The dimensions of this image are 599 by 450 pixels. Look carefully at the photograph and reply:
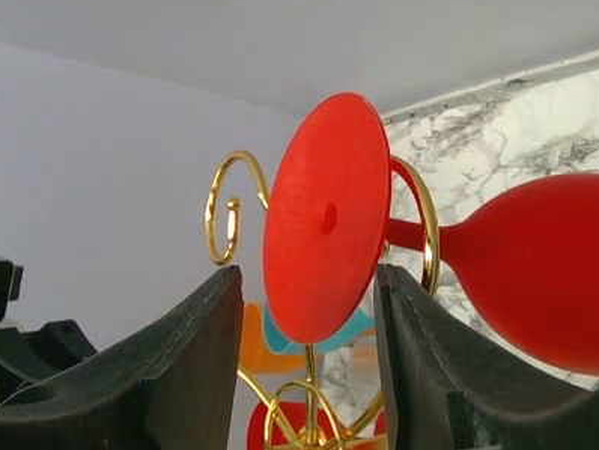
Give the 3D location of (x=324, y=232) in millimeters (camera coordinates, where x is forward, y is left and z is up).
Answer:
(186, -8, -2)

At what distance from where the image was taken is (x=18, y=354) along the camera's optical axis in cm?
33.3

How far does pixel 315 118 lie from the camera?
0.211m

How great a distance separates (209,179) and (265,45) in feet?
0.840

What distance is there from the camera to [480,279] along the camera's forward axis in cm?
22.6

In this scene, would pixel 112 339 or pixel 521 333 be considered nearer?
pixel 521 333

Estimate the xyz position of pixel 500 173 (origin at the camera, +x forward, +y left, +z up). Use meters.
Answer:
(0.600, -0.209, 0.053)

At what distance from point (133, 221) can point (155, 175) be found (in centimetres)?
7.0

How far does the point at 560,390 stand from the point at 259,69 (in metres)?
0.700

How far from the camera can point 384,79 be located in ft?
2.299

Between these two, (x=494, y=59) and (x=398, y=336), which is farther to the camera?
(x=494, y=59)

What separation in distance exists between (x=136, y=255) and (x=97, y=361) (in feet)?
2.417

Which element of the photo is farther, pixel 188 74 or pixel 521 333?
pixel 188 74

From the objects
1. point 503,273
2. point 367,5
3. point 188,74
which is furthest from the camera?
point 188,74

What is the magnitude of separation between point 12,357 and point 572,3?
0.468 metres

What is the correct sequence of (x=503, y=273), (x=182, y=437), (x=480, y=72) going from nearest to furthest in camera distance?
1. (x=182, y=437)
2. (x=503, y=273)
3. (x=480, y=72)

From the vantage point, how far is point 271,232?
0.223m

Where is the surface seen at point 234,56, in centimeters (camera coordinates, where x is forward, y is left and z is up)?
(69.5, 7.7, 19.9)

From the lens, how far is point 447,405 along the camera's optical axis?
6.5cm

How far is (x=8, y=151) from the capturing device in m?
0.738

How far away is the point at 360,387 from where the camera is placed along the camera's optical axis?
0.764 m

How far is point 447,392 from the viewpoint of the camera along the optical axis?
71 mm

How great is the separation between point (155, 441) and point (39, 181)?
0.742 metres
